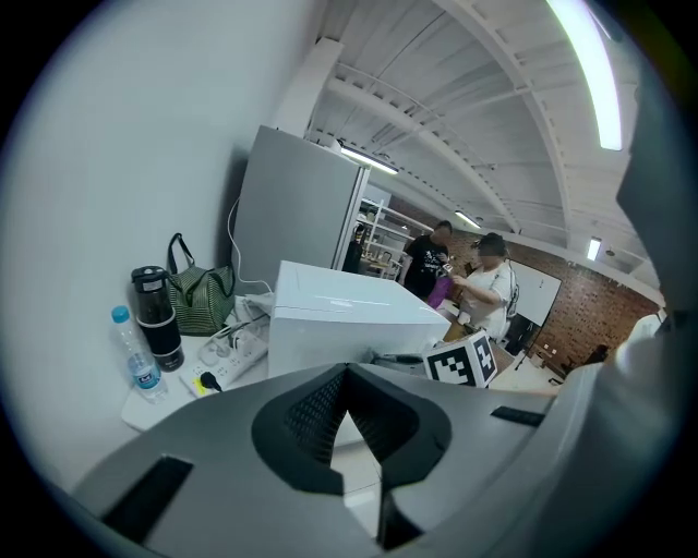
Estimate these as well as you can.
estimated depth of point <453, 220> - 408.0 cm
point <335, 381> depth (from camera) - 8.5 cm
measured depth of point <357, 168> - 77.7 cm
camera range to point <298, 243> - 75.4 cm
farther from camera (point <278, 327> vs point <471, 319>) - Point <471, 319>
